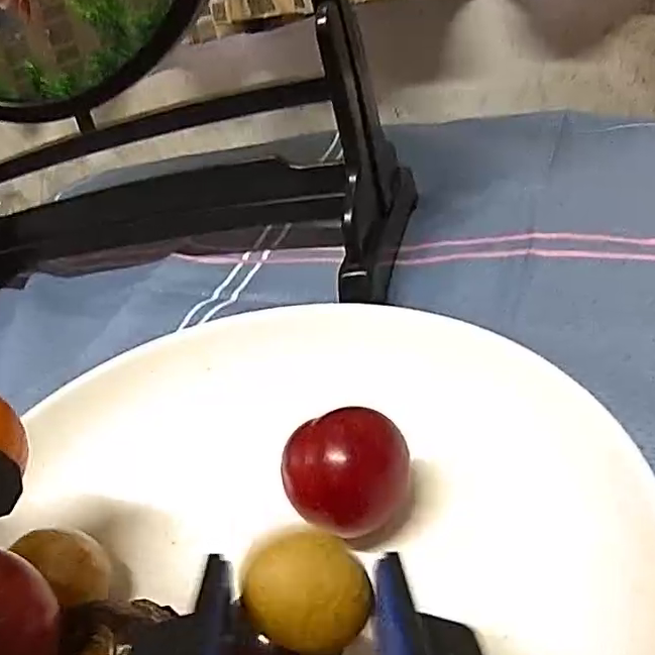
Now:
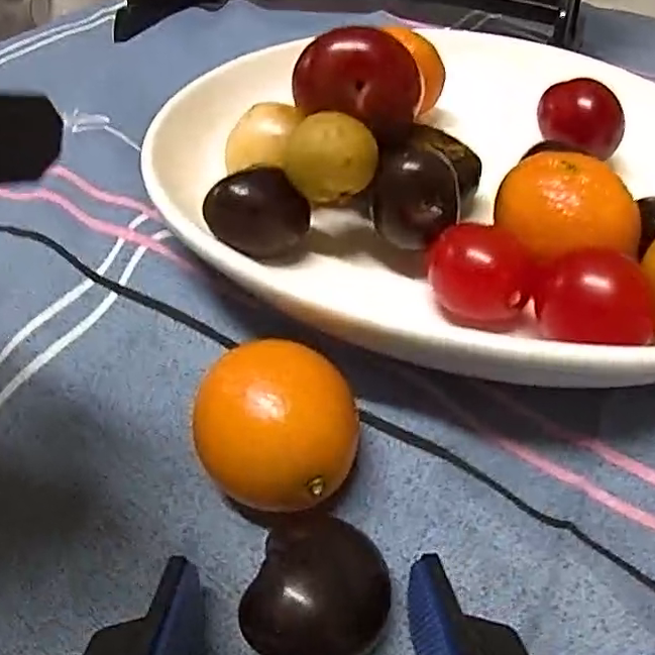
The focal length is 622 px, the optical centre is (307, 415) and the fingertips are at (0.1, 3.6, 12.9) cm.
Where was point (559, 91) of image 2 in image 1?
[303, 443]
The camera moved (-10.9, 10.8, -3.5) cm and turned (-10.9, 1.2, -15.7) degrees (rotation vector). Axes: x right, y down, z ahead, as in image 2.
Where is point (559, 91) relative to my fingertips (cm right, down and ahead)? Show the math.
In image 1: (303, 443)
Lens distortion: too large to triangulate
Depth by eye ≈ 21.5 cm
Right of the camera ≈ 10.3 cm
Down from the camera ≈ -13.3 cm
Offset = (right, down, depth) - fingertips = (10.3, -13.3, 21.5) - (0.1, 3.6, 12.9) = (10.2, -16.9, 8.6) cm
Would closing now pinch that exact spot? no
